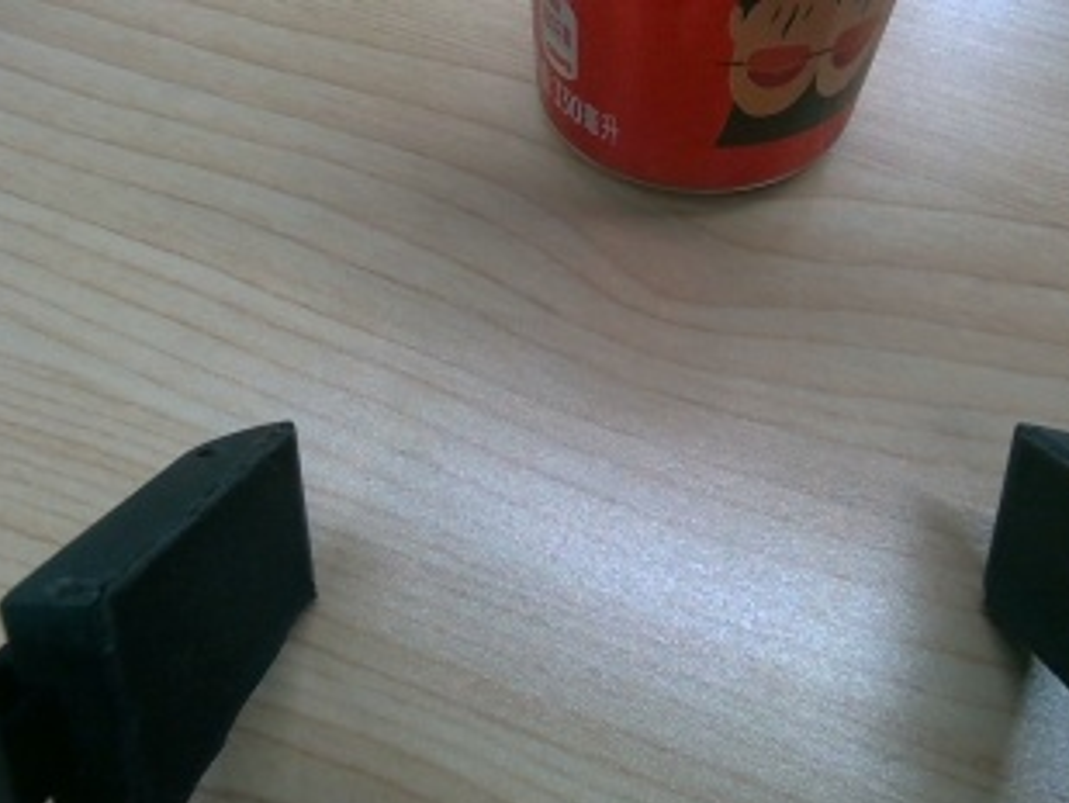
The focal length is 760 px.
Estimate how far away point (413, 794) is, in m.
0.088
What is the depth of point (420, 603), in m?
0.098
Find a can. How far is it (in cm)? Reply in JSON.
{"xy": [700, 91], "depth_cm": 10.8}
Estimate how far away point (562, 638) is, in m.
0.096
